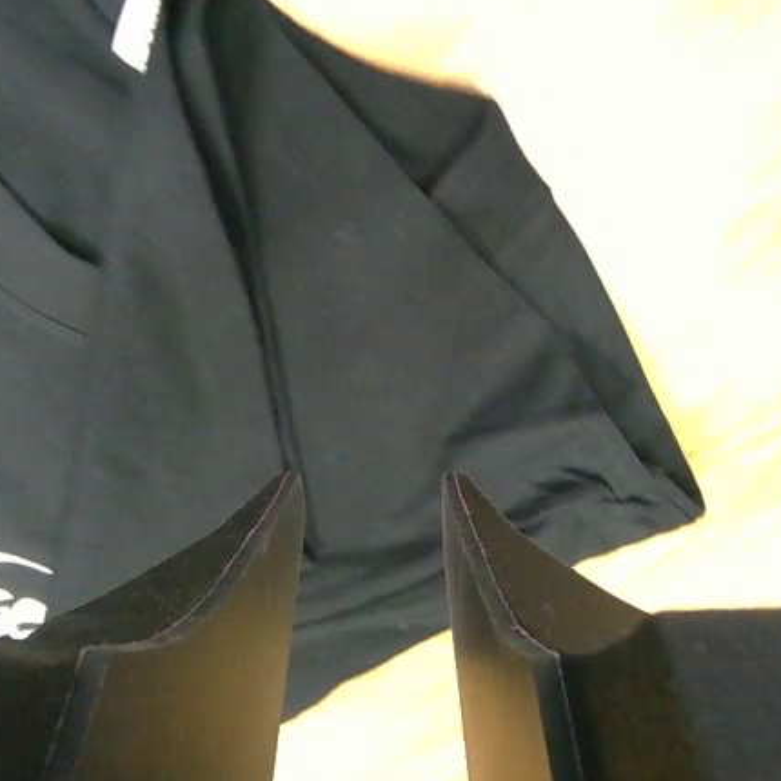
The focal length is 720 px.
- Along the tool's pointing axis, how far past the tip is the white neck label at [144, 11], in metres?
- 0.103 metres
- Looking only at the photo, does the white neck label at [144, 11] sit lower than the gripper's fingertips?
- no
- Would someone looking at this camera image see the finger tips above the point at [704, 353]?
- no
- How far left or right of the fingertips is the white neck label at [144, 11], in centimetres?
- left 5.6 centimetres
